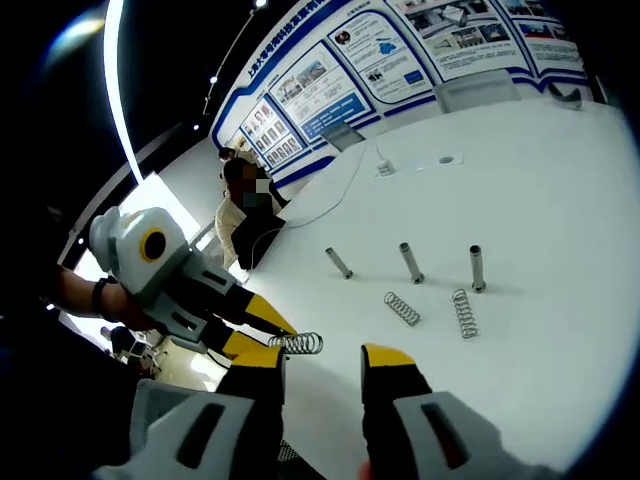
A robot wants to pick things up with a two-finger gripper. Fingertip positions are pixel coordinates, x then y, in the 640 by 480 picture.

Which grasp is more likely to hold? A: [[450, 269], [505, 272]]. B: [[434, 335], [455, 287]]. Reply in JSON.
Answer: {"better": "A", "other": "misses"}

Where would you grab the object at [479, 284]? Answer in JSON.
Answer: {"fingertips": [[467, 257], [489, 283]]}

